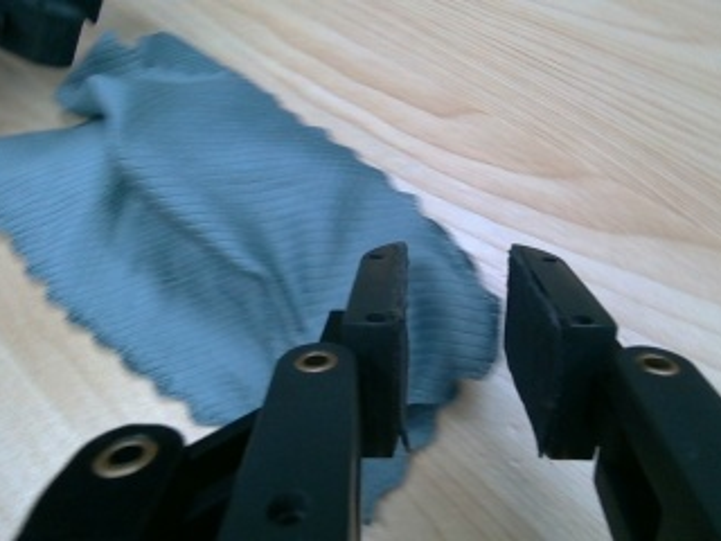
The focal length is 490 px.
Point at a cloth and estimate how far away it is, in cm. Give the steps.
Pixel: (192, 217)
Endpoints: (129, 366), (317, 130)
Size in pixels = sqrt((317 - 129)**2 + (366 - 130)**2) = 302 px
True size ~ 10.4 cm
Distance from the camera = focal length * true size / size in pixels = 490 * 10.4 / 302 = 16.9 cm
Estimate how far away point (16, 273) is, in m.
0.167
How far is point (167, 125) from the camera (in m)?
0.180
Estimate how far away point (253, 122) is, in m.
0.181
